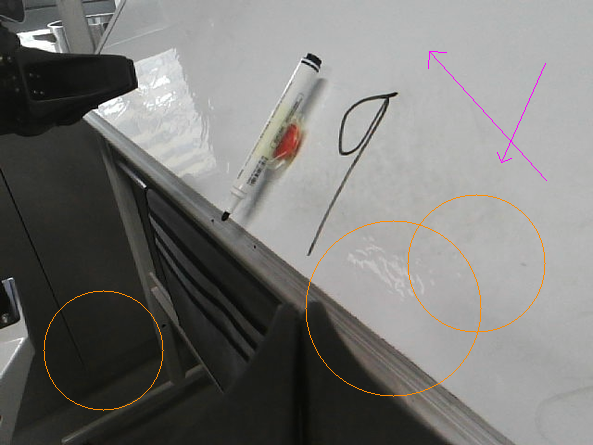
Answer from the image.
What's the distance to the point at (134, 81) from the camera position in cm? around 32 cm
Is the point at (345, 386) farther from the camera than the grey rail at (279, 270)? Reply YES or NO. NO
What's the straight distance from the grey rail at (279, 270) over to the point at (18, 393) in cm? around 29 cm
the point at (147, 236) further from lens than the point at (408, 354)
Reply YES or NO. YES
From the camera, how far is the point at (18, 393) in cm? around 41 cm
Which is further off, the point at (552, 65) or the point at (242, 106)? the point at (242, 106)
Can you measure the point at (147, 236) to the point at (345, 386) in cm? around 91 cm
